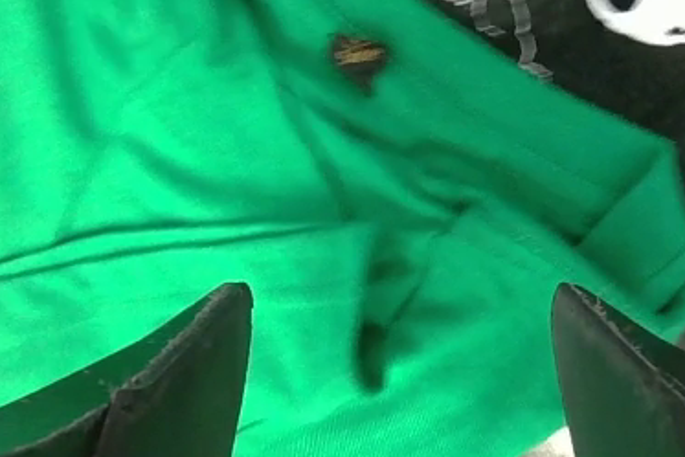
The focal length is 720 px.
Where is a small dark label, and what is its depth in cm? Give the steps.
Position in the image: (360, 59)
Edges: (332, 44), (378, 71)
Apparent size = √((378 − 332)² + (71 − 44)²) = 53 px
True size ≈ 1.4 cm
Depth = focal length × true size ÷ apparent size = 720 × 1.4 ÷ 53 = 19.0 cm
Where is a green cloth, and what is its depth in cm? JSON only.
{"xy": [136, 133], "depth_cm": 21.5}
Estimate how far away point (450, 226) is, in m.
0.19
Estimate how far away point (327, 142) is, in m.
0.20
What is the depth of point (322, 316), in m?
0.20
